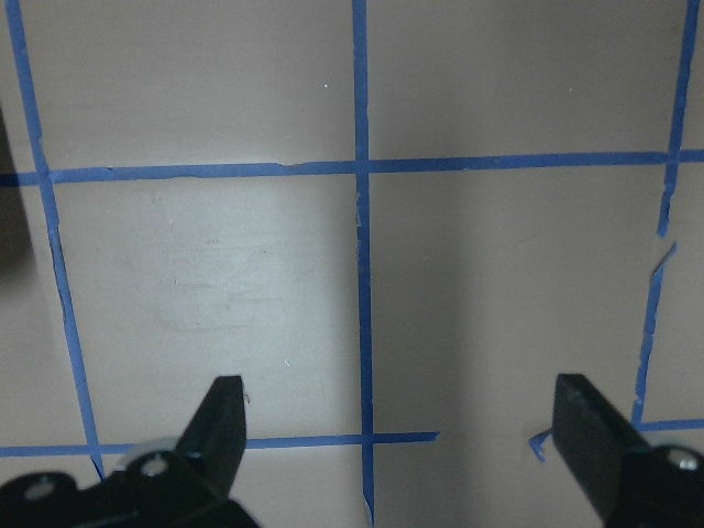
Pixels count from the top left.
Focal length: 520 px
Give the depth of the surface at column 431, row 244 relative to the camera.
Around 40.6cm.
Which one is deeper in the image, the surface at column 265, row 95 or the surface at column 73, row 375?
The surface at column 73, row 375.
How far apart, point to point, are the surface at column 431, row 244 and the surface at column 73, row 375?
Around 31.5cm.
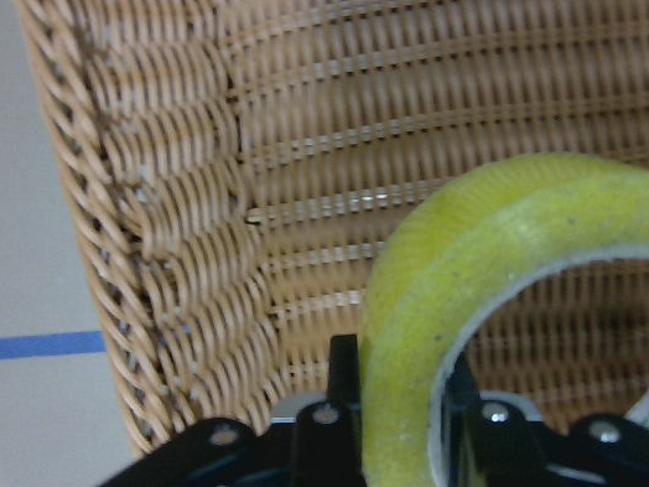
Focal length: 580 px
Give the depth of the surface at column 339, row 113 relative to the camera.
Around 20.8cm.
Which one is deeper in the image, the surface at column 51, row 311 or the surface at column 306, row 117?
The surface at column 51, row 311.
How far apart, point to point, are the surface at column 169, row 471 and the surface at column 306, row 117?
Around 14.0cm.
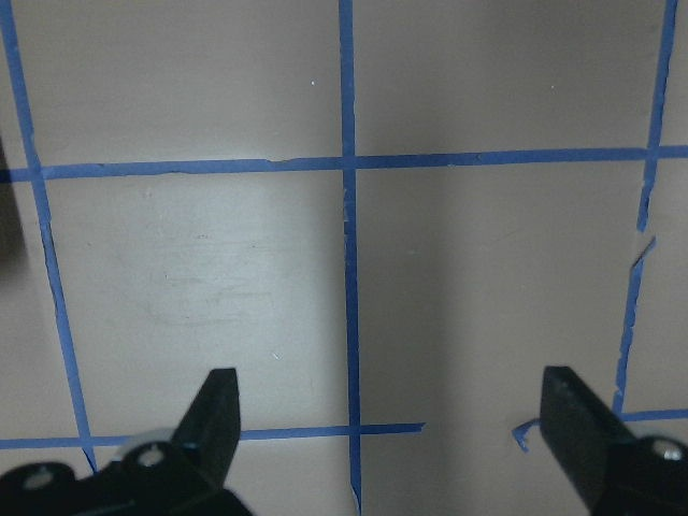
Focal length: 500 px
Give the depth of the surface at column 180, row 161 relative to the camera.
Around 38.2cm.
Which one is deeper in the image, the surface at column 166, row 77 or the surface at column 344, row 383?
The surface at column 344, row 383.
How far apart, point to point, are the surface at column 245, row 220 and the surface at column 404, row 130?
Around 14.2cm.
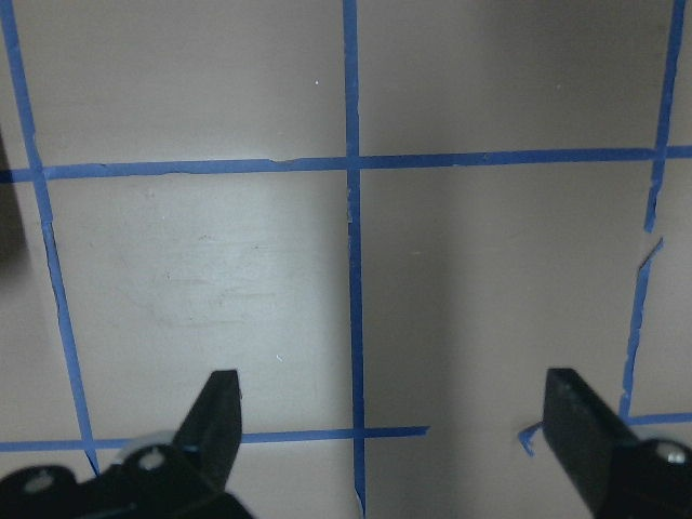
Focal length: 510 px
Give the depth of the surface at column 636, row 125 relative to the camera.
Around 38.5cm.
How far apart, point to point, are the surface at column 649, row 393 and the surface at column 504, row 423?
Around 13.2cm.
